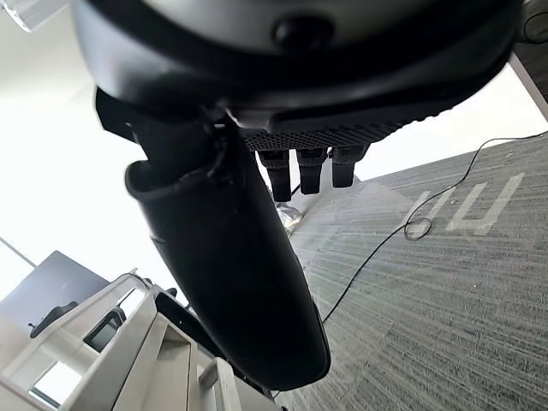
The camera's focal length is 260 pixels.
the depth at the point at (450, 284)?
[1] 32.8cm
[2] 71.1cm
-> 2
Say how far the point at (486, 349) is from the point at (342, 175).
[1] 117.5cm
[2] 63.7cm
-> 2
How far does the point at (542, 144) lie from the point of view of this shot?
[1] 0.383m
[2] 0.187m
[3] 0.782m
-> 3
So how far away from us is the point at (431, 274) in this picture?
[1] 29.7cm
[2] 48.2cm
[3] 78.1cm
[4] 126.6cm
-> 3
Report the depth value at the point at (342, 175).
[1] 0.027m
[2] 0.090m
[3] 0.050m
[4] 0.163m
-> 4
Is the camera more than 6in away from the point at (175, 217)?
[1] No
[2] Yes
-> 1
